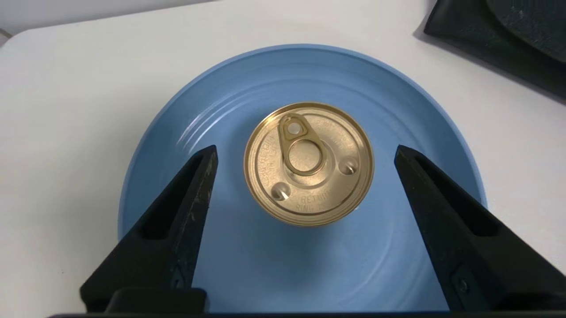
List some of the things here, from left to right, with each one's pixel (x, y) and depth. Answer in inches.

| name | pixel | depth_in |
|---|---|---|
| gold tin can | [306, 164] | 6.0 |
| blue plate | [376, 258] | 6.7 |
| black plastic object | [479, 263] | 2.8 |
| black plastic object | [525, 39] | 7.1 |

